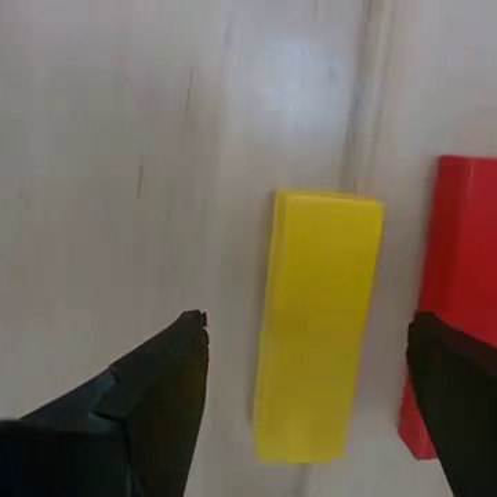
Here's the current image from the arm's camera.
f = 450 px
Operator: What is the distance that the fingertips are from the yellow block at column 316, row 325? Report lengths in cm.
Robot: 0.6 cm
